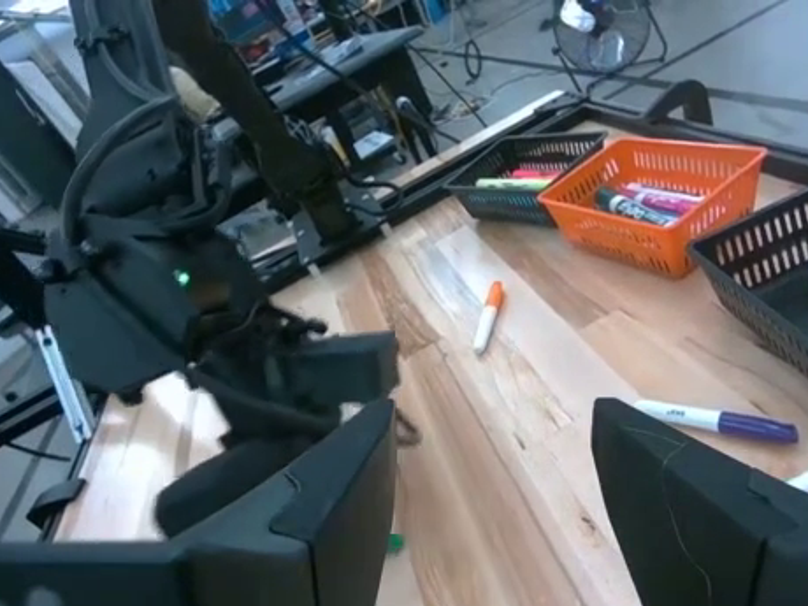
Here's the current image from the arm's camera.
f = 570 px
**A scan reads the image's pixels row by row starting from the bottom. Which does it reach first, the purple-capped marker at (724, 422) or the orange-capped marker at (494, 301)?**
The purple-capped marker.

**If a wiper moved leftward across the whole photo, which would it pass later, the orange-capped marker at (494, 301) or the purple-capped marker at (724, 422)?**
The orange-capped marker.

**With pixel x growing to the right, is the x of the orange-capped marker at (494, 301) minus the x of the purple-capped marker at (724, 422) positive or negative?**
Negative.

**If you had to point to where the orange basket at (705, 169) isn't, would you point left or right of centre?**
Left.

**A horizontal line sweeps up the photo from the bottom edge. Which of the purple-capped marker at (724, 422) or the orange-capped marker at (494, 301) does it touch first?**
The purple-capped marker.

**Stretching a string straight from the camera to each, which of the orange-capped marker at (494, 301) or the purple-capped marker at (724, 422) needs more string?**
The orange-capped marker.

